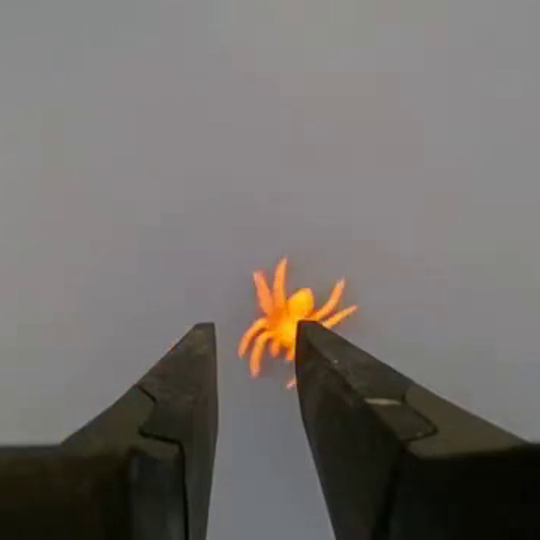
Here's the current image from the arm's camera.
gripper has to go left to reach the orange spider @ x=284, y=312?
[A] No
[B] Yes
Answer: A
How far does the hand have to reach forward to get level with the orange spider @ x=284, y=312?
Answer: 26 mm
